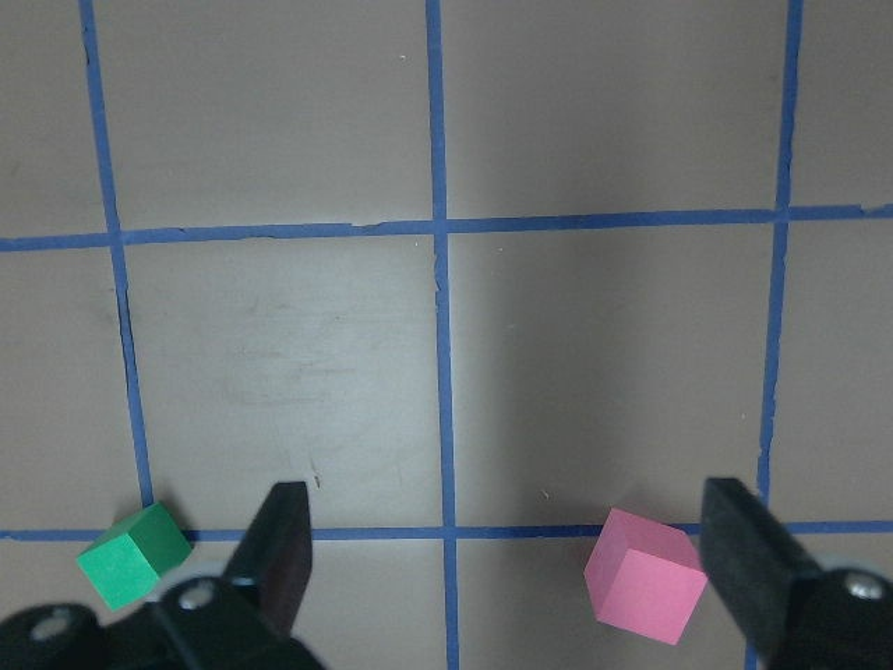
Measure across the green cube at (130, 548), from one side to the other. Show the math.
True size ≈ 5.4 cm
Edges: (113, 525), (156, 582)
Apparent size = √((156 − 113)² + (582 − 525)²) = 71 px
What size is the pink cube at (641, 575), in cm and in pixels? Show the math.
True size ≈ 8.4 cm
Edges: (590, 558), (699, 595)
Apparent size = √((699 − 590)² + (595 − 558)²) = 115 px
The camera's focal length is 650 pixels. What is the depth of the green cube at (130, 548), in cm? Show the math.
Distance = focal length × true size / apparent size = 650 × 5.4 / 71 = 49.4 cm
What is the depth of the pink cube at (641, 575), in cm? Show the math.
Distance = focal length × true size / apparent size = 650 × 8.4 / 115 = 47.5 cm
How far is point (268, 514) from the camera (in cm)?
12.7
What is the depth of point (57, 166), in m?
0.468
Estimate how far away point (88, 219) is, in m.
0.475
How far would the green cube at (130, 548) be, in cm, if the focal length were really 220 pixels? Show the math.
Distance = focal length × true size / apparent size = 220 × 5.4 / 71 = 16.7 cm
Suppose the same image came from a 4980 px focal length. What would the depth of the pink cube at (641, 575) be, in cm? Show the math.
Distance = focal length × true size / apparent size = 4980 × 8.4 / 115 = 363.8 cm
